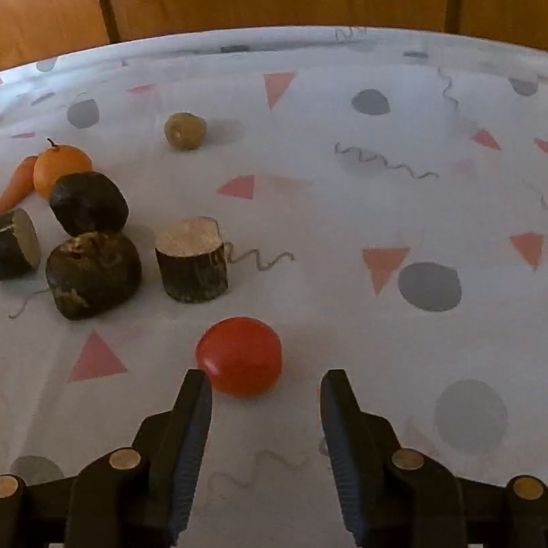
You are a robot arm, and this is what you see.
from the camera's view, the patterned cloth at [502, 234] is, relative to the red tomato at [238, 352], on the right.
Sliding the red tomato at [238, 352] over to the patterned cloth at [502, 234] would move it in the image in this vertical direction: up.
